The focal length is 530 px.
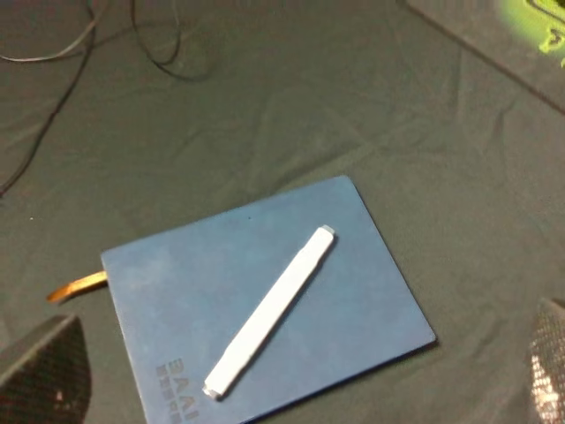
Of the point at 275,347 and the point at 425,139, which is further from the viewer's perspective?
the point at 425,139

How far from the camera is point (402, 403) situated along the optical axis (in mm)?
383

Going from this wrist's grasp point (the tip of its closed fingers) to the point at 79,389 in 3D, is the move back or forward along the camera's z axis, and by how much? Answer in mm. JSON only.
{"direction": "back", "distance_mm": 35}

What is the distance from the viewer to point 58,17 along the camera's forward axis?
533 millimetres

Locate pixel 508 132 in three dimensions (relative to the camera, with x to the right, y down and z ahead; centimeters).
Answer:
(20.6, -7.6, 50.2)

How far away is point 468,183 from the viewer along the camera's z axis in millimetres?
474

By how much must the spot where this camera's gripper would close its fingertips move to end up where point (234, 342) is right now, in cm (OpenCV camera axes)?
(-4.1, 6.1, 25.9)

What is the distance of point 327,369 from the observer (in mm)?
383

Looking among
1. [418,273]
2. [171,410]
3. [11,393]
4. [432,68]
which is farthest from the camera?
[432,68]

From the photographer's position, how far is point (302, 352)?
1.269ft

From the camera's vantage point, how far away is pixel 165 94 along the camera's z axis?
0.501 metres

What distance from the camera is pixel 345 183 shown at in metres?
0.454

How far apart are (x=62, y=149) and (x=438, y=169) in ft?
1.081

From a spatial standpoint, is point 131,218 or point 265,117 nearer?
point 131,218

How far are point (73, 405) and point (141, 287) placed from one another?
0.324m

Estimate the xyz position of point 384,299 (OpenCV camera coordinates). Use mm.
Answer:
(75, 65, 410)

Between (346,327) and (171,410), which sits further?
(346,327)

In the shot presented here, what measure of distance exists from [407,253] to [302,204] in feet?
0.312

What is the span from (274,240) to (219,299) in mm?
64

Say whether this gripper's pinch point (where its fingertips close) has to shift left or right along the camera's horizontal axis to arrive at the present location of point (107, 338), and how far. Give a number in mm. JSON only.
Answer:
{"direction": "left", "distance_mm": 39}

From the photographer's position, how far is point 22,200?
442 millimetres

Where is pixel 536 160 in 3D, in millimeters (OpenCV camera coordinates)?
(226, -49, 489)

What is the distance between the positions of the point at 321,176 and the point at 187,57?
0.594 feet

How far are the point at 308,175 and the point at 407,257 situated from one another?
0.110 meters

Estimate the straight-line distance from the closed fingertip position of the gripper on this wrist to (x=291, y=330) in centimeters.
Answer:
27.5

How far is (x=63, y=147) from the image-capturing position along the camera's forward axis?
467 millimetres

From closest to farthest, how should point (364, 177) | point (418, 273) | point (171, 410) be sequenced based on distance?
point (171, 410) < point (418, 273) < point (364, 177)
